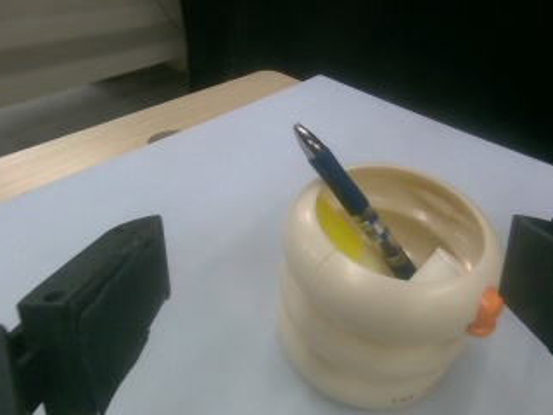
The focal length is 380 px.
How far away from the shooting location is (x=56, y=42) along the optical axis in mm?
1329

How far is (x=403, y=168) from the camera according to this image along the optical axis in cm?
20.0

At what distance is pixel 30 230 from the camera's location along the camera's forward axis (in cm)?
28.3

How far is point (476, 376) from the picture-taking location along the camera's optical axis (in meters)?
0.215

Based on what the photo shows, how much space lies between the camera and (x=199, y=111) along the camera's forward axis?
19.13 inches

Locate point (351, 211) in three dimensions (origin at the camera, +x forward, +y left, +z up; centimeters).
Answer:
(18.8, -3.8, -0.2)

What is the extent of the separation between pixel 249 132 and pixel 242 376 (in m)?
0.266

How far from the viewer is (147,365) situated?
0.696 ft

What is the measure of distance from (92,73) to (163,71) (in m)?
0.663

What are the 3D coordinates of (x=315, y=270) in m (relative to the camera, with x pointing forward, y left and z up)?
(0.153, -0.016, -0.026)

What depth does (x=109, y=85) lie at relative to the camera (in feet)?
6.326

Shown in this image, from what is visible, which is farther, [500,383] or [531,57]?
[531,57]

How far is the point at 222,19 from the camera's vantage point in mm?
1410

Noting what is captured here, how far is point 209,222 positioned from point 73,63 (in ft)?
4.615

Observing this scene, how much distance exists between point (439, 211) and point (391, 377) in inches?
3.55

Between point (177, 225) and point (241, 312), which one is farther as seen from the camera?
point (177, 225)

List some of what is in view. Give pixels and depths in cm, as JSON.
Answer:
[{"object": "pen", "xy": [353, 201], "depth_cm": 18.4}]

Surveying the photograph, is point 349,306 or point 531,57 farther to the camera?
point 531,57
